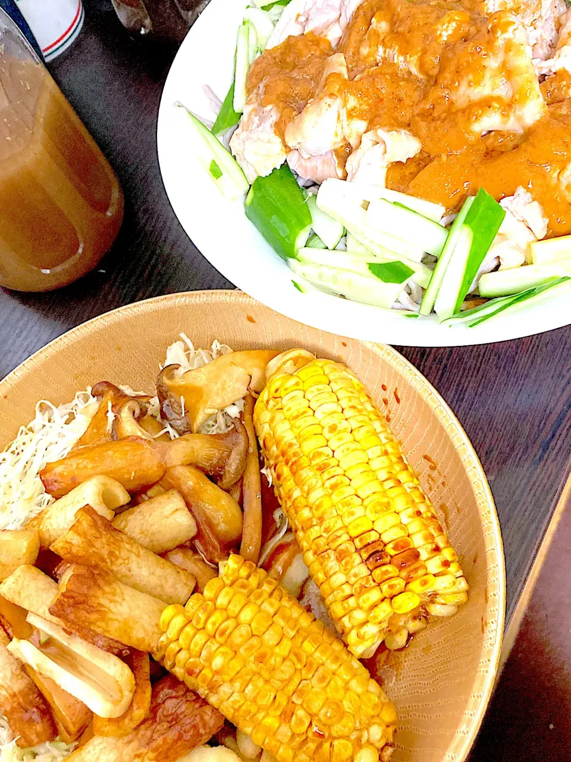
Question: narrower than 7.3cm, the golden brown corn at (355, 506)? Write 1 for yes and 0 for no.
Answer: 1

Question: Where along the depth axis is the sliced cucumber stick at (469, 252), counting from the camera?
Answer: 32.9cm

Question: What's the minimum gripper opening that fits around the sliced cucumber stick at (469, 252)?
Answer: 1.1cm

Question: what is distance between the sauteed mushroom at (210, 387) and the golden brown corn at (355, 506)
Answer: 7.8cm

